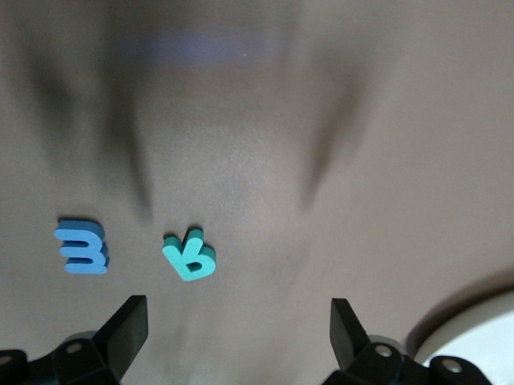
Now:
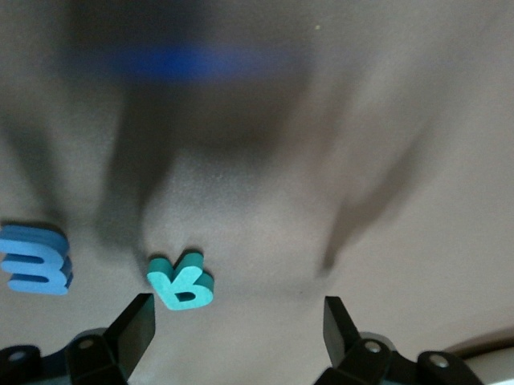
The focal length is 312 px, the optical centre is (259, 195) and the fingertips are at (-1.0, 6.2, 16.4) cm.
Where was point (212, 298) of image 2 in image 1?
[215, 266]
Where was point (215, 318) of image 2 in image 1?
[223, 288]
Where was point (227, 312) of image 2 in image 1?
[230, 278]
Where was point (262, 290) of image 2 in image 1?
[255, 258]
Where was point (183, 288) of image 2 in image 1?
[191, 258]
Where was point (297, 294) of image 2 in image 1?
[285, 260]
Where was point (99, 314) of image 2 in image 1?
[130, 289]
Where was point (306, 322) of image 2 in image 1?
[299, 287]
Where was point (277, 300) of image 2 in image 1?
[269, 266]
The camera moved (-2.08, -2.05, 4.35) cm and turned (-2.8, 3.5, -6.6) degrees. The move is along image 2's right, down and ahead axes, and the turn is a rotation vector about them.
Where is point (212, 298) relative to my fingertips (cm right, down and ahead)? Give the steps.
Match in image 1: (215, 266)
Lens distortion: small
Without the rotation = (215, 266) rotated by (2.8, -3.5, 6.6) degrees = (189, 244)
Shift in y = 244 - 298 = -54 px
Pixels from centre = 244 - 195 = 49 px
Depth = (focal length * move down - pixels from centre * move ahead) / shift = (312 * (-2.05) - 49 * 4.35) / (-54) = (-639.6 - 213.15) / (-54) = -852.75 / (-54) = 15.8 cm
Right of the camera = (x - centre x) * depth / focal length = (212 - 259) * 15.8 / 312 = -2.4 cm
Down from the camera = (y - centre y) * depth / focal length = (298 - 195) * 15.8 / 312 = 5.2 cm
Offset = (right, down, depth) - fingertips = (-2.4, 5.2, 15.8) - (-1.0, 6.2, 16.4) = (-1.4, -1.0, -0.6) cm
Is that point where the fingertips would close? maybe
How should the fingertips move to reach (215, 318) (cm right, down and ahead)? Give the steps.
Match in image 1: (223, 288)
Lens distortion: small
Without the rotation = (223, 288) rotated by (2.8, -3.5, 6.6) degrees = (195, 267)
Shift in y = 267 - 318 = -51 px
Pixels from centre = 267 - 195 = 72 px
Depth = (focal length * move down - pixels from centre * move ahead) / shift = (312 * (-2.05) - 72 * 4.35) / (-51) = (-639.6 - 313.2) / (-51) = -952.8 / (-51) = 18.7 cm
Right of the camera = (x - centre x) * depth / focal length = (215 - 259) * 18.7 / 312 = -2.6 cm
Down from the camera = (y - centre y) * depth / focal length = (318 - 195) * 18.7 / 312 = 7.4 cm
Offset = (right, down, depth) - fingertips = (-2.6, 7.4, 18.7) - (-1.0, 6.2, 16.4) = (-1.6, 1.2, 2.3) cm
Is that point where the fingertips would close? no
